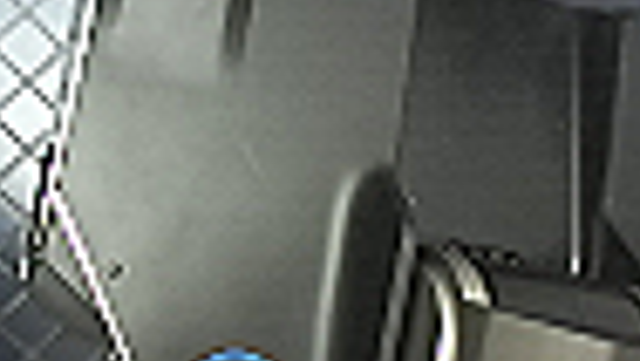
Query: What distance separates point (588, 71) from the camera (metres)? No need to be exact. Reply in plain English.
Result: Seen from the camera, point (588, 71) lies at a depth of 0.56m.
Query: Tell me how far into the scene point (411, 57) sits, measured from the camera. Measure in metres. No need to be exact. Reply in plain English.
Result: The estimated depth of point (411, 57) from the camera is 0.51m.
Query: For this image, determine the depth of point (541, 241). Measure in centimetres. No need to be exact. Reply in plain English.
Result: The estimated depth of point (541, 241) from the camera is 51cm.
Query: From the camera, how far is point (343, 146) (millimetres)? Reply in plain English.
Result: The estimated depth of point (343, 146) from the camera is 439mm.
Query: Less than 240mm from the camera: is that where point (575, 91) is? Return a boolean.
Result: false
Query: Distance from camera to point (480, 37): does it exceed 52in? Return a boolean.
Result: false
